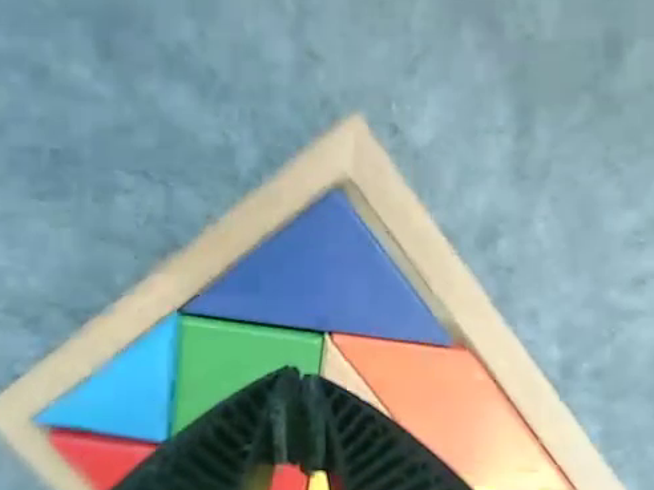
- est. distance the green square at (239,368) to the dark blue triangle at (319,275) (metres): 0.031
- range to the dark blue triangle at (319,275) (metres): 0.150
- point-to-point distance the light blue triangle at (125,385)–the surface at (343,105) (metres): 0.089
